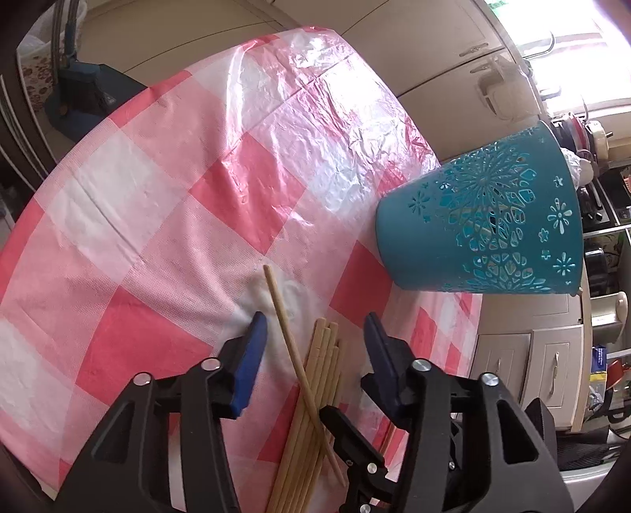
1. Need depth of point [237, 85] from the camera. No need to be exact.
5 inches or so.
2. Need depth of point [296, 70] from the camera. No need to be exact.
6 inches or so.
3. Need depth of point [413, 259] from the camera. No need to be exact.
7 inches or so.
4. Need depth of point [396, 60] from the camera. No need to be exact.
28 inches or so.
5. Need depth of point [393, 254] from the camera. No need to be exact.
7 inches or so.
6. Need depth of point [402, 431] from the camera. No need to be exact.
8 inches or so.
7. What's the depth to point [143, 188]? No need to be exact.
The camera is 4 inches from point [143, 188].
